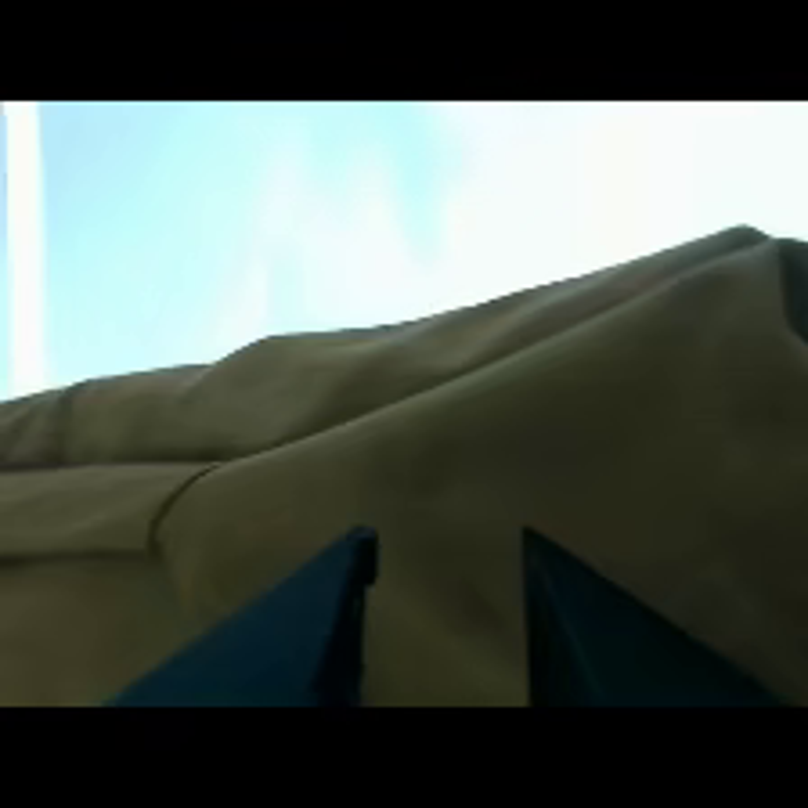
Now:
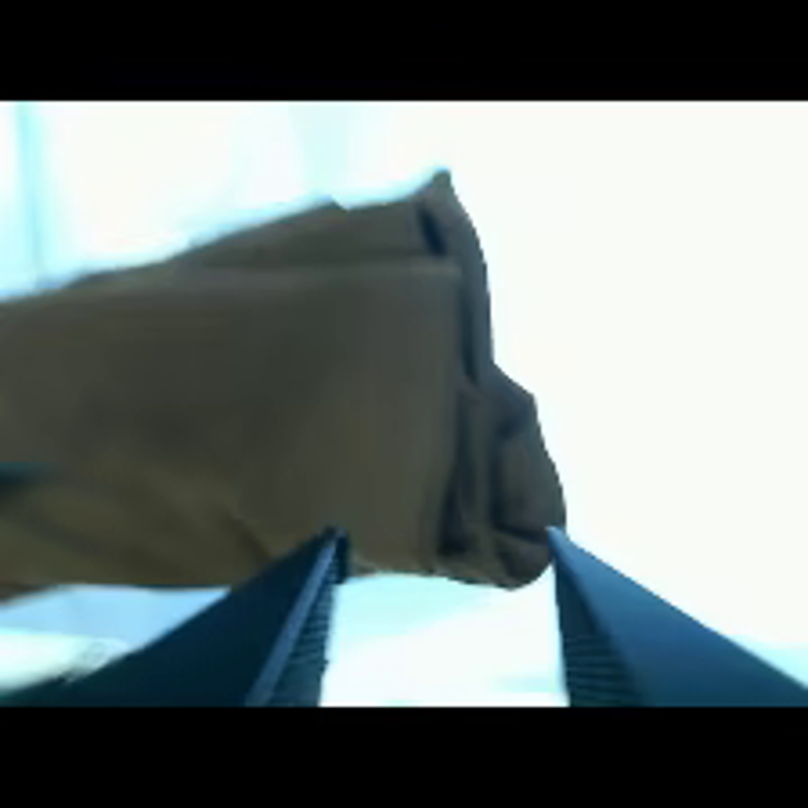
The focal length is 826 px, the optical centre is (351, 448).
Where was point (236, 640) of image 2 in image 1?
on the gripper
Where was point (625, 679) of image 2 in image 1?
on the gripper
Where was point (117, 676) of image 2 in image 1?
on the gripper
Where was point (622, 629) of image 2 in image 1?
on the gripper
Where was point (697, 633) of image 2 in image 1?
on the gripper
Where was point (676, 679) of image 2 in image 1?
on the gripper
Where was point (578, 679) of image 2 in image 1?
on the gripper
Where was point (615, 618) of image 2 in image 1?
on the gripper
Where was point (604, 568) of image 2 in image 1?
on the gripper
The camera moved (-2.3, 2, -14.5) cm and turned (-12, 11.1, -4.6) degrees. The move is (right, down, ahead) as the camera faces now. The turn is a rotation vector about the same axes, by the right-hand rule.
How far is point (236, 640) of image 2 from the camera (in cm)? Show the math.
In image 1: it moves with the camera, so can't triangulate
Estimated depth ≈ 11.5 cm
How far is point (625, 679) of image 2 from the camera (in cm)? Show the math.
In image 1: it moves with the camera, so can't triangulate
Estimated depth ≈ 11.7 cm
